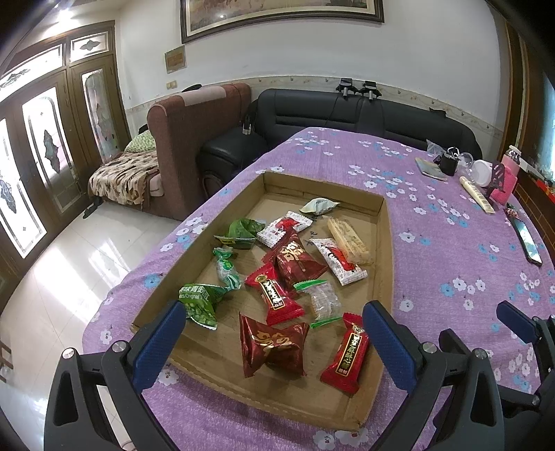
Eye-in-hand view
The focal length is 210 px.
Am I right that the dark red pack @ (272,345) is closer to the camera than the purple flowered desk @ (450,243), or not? Yes
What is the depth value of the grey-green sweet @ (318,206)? About 11.7 inches.
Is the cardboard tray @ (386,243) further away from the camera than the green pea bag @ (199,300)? Yes
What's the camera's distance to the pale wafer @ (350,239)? Looks like 9.6 inches.
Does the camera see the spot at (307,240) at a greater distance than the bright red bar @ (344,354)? Yes
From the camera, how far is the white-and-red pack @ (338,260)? 8.7 inches from the camera.
